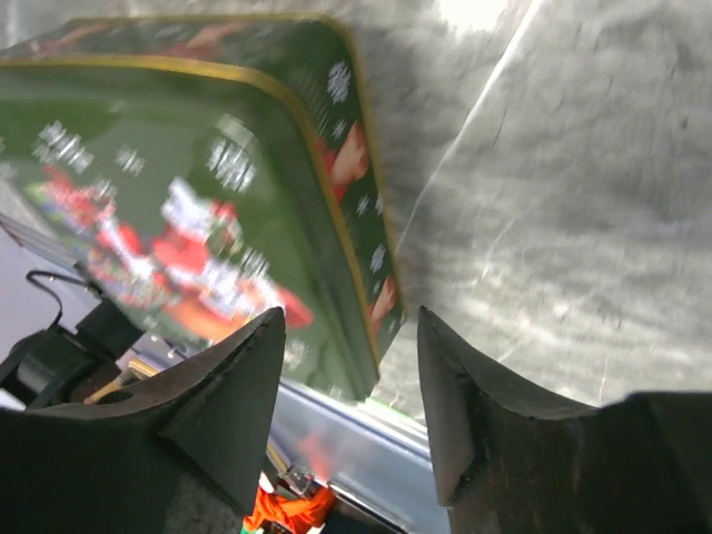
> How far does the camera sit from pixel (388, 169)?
17.4 centimeters
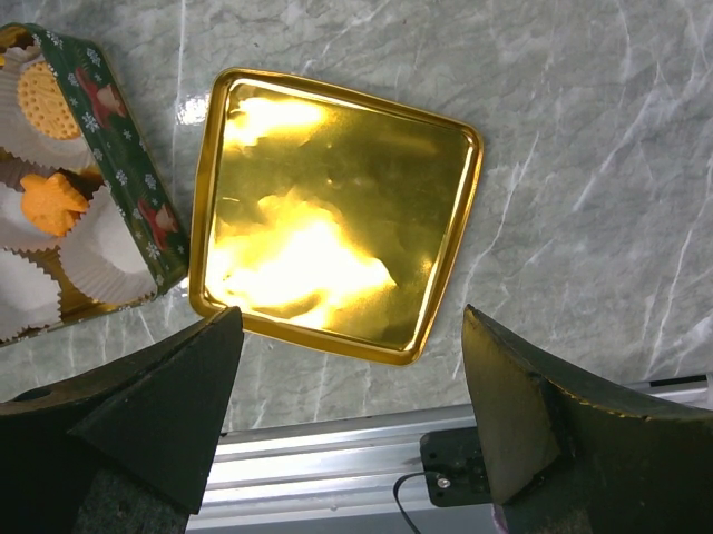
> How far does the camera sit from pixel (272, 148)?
29.1 centimeters
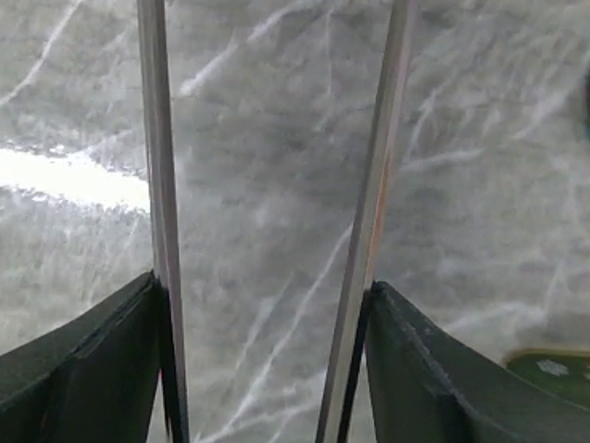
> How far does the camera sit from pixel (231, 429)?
26.5 centimeters
